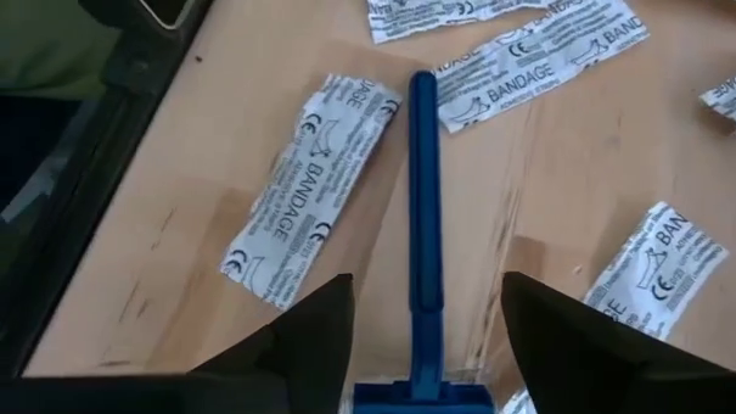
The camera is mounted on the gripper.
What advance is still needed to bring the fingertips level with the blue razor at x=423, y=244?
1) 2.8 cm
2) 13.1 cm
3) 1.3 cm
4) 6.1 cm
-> 3)
